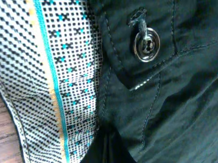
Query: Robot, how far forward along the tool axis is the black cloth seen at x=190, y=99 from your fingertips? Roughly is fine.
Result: 0.04 m
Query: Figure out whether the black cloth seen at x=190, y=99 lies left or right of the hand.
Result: right
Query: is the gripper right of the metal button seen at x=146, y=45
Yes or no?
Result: no
